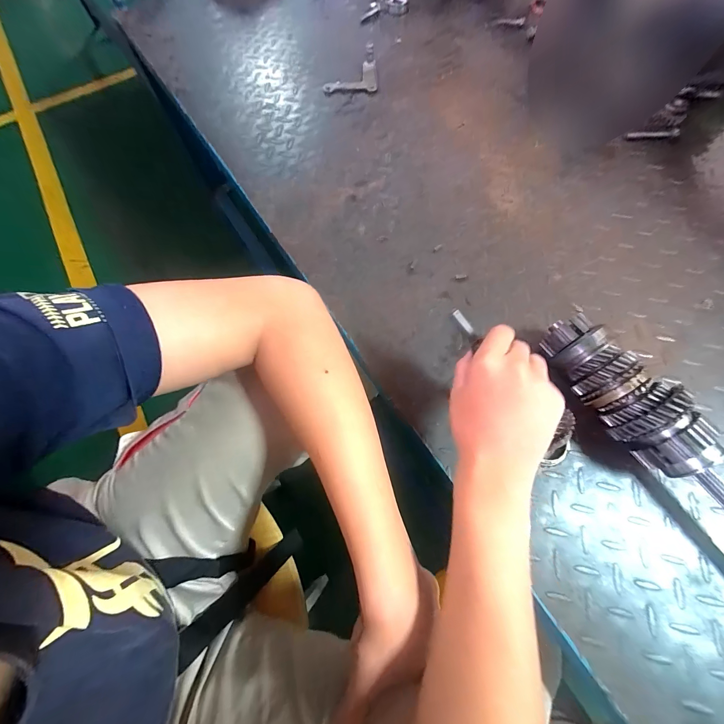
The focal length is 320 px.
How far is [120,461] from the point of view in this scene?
38.4 centimetres

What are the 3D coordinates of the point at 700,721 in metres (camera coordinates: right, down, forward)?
(0.286, 0.303, 0.270)

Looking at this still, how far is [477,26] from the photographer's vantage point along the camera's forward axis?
2.156ft

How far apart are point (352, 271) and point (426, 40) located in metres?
0.592

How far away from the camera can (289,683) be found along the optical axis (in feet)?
1.015

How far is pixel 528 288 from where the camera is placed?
1.429ft

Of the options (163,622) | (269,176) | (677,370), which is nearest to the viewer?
(163,622)

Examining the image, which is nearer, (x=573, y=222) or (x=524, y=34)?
(x=573, y=222)

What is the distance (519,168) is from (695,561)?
557 mm

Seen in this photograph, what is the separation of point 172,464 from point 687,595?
0.523 meters

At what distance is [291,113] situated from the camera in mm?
590

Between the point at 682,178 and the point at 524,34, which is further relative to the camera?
the point at 524,34

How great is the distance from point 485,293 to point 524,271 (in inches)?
2.60

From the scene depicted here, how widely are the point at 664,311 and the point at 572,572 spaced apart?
0.336m

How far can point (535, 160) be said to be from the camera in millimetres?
530

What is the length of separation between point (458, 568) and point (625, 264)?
45.4 cm

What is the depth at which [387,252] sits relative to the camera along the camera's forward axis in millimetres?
456

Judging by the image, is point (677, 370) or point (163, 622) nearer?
point (163, 622)

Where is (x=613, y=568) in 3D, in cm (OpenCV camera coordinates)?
(24.6, 20.2, 31.3)

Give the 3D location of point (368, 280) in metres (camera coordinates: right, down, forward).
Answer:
(0.009, -0.112, 0.443)

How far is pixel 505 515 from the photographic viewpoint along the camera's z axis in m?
0.231

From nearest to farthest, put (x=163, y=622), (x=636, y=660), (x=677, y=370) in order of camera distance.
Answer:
(x=163, y=622) → (x=636, y=660) → (x=677, y=370)

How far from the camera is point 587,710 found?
0.567 meters
